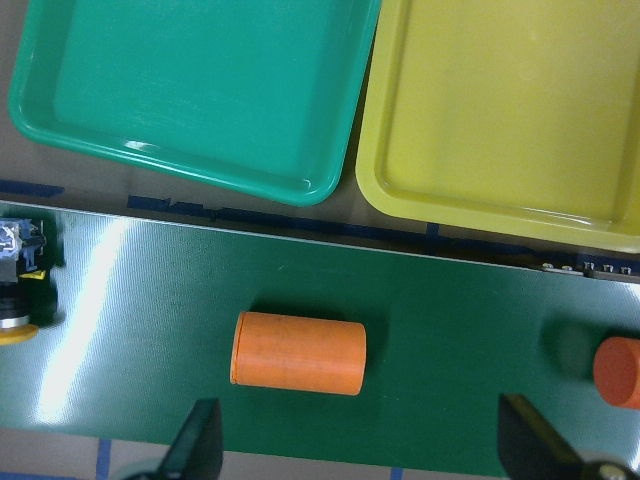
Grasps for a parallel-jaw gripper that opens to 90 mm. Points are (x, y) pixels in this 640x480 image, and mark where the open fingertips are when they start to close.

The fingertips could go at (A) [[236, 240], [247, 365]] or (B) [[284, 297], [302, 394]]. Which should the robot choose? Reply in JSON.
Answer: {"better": "B", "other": "finger_hits_object"}

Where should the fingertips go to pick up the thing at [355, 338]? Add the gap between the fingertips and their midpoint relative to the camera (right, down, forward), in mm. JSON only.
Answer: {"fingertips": [[293, 396], [303, 298]], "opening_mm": 66, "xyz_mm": [-16, 71, 307]}

